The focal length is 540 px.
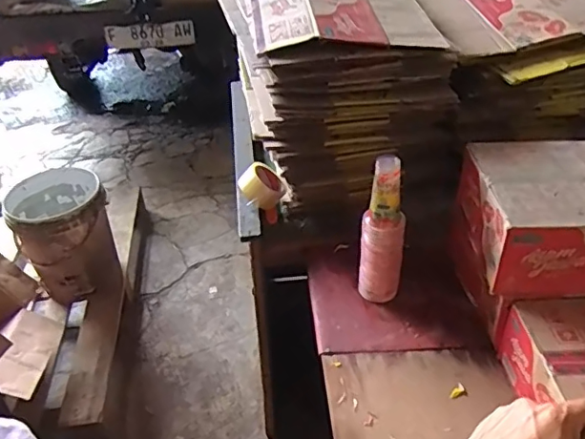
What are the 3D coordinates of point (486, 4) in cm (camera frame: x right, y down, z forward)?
(41.8, -46.5, 118.9)

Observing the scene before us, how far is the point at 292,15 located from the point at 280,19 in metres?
0.025

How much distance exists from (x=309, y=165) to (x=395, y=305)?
320 millimetres

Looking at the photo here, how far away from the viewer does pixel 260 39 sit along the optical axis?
1.003 metres

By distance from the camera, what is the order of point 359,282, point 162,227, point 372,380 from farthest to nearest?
1. point 162,227
2. point 359,282
3. point 372,380

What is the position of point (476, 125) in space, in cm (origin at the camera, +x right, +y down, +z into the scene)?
(35.7, -18.2, 106.7)

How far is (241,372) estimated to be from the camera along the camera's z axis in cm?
171.1

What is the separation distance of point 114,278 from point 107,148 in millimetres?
1238

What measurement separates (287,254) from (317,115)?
1.026 feet

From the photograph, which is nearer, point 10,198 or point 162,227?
point 10,198

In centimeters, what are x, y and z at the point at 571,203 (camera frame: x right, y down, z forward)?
(40.1, -2.3, 79.7)

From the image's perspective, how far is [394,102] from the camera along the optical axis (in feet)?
3.460

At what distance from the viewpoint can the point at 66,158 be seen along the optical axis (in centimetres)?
268.7

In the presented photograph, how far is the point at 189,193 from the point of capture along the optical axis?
8.172ft

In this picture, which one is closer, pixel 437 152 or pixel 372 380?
pixel 372 380

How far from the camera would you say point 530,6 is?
1.167 meters

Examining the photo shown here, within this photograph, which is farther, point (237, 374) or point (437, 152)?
point (237, 374)

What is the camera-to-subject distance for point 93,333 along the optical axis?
161.9 cm

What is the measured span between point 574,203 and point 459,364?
31.6 centimetres

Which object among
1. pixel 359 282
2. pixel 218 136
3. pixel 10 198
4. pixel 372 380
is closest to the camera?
pixel 372 380

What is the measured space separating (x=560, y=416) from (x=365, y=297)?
0.636m

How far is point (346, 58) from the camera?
0.985 meters

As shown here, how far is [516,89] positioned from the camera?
41.10 inches
